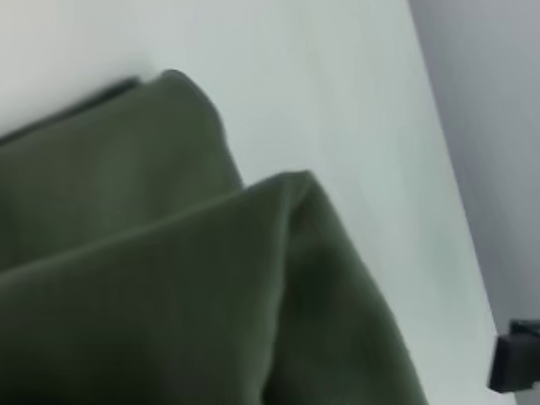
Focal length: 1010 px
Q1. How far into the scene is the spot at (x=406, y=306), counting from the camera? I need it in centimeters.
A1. 57.7

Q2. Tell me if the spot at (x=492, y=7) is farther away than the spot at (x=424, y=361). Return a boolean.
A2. true

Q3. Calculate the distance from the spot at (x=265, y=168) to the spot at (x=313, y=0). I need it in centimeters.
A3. 13.4

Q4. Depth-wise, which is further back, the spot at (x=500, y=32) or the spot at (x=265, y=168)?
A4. spot at (x=500, y=32)

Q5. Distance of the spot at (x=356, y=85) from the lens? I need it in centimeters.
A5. 58.5

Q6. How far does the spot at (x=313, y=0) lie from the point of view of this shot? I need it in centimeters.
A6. 55.6

